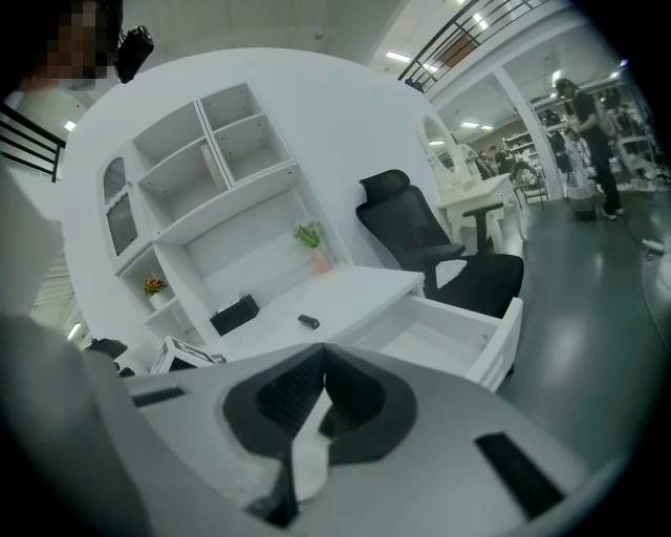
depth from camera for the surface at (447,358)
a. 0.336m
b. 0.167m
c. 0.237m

c

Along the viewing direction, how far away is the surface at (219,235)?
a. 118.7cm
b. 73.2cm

b

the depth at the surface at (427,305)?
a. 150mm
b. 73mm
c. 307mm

c

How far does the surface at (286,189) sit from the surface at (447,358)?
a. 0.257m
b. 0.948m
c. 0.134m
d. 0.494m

b

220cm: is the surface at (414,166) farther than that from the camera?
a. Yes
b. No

b

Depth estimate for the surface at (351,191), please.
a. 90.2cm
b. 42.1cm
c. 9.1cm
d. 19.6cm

a

